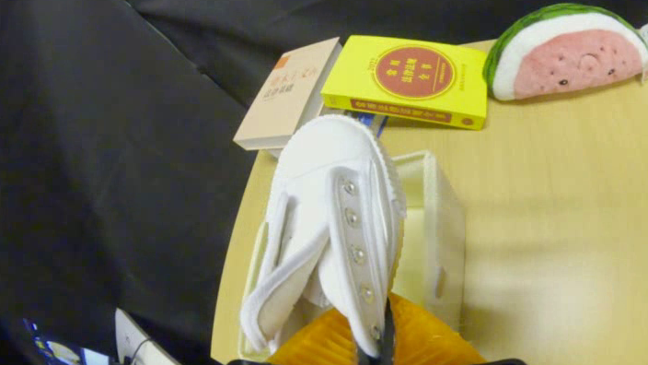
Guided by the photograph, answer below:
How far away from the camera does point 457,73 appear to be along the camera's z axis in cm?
42.3

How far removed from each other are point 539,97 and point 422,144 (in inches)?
8.95

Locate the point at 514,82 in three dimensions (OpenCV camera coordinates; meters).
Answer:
(0.278, -0.170, 0.350)

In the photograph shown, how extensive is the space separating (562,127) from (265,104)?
52.8cm

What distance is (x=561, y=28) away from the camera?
0.848ft

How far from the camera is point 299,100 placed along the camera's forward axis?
498 millimetres

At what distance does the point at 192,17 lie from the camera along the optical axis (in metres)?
0.66

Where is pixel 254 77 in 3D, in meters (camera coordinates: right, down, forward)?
(-0.233, -0.368, 0.870)

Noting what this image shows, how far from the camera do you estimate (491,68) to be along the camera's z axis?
37.3cm

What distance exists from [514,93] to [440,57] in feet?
0.50

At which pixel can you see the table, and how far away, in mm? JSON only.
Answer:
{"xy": [579, 239], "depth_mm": 259}

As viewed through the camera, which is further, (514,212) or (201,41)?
(201,41)

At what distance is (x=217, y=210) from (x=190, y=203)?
0.351 feet

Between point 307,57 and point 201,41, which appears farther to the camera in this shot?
point 201,41

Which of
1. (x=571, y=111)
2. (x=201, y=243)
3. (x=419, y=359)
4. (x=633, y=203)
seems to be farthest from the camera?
(x=201, y=243)

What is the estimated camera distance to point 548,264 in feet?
0.89

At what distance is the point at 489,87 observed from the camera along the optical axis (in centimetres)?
39.7

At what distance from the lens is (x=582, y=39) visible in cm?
24.9
